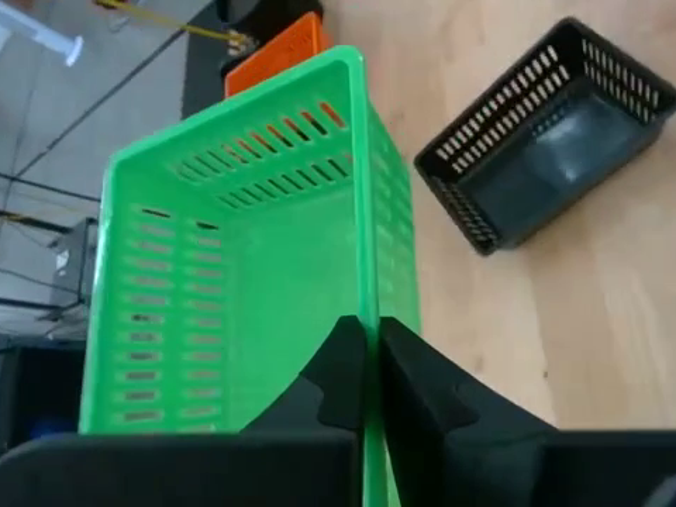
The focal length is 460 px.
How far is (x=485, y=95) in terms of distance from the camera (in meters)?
0.36

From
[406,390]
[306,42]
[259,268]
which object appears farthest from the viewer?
[306,42]

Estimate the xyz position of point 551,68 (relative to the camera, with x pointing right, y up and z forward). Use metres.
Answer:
(0.168, 0.146, 0.357)

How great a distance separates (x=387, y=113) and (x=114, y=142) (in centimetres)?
305.5

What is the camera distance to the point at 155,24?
3.13 meters

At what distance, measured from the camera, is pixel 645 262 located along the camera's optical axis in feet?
1.03

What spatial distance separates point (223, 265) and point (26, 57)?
236.00 inches

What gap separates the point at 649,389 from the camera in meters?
0.30

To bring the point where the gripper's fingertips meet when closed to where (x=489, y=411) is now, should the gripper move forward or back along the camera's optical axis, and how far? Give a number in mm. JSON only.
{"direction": "back", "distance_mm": 49}

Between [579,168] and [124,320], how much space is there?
34.0cm

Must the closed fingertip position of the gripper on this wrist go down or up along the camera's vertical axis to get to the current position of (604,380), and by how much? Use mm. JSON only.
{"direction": "down", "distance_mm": 68}

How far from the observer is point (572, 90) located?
37.2 cm

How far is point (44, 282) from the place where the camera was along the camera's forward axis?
2853mm

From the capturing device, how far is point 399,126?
48.2cm

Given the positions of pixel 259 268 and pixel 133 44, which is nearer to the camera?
pixel 259 268

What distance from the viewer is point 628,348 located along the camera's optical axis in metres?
0.31

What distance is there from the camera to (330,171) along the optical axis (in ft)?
0.58

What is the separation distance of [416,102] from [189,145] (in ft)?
1.16

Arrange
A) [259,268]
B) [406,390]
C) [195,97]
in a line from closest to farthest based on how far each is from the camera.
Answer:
[406,390] < [259,268] < [195,97]

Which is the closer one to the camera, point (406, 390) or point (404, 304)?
point (406, 390)

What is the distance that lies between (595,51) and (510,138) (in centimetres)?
8.9

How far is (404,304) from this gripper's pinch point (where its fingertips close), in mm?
30

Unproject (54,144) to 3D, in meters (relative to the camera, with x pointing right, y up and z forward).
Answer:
(-2.423, 0.932, 3.869)

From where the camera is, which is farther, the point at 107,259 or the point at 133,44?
the point at 133,44

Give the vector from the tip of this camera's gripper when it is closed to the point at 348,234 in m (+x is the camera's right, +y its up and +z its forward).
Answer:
(-0.006, 0.027, 0.067)

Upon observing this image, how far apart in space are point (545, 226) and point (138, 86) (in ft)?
10.71

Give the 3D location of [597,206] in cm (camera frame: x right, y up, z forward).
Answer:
(19.5, 3.5, 34.1)
